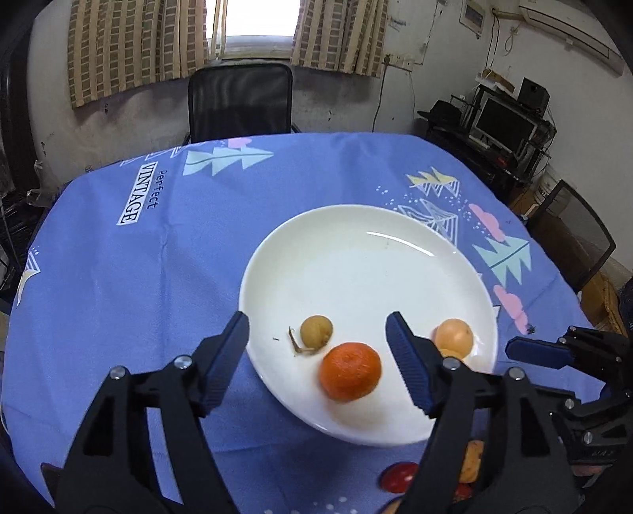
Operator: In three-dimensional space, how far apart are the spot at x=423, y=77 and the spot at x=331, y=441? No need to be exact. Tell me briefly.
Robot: Best guess: 1.73 m.
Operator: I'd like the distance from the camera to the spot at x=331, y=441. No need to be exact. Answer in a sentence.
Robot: The spot at x=331, y=441 sits about 0.14 m away.
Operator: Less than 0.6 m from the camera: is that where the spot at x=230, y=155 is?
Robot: yes
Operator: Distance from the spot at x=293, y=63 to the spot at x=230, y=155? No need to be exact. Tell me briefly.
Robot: Somewhere around 0.79 m.
